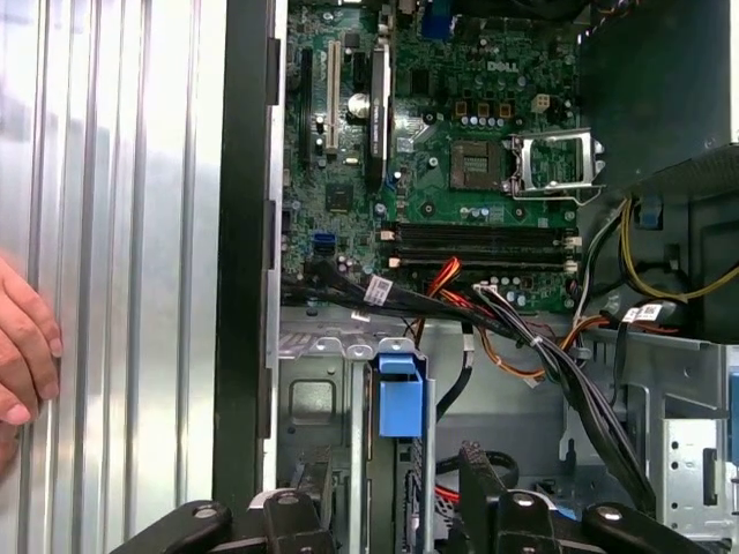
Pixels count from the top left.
depth at pixel <717, 342>:
14.1 in
the slatted table at pixel <114, 230> z distance from camera:
14.4 in
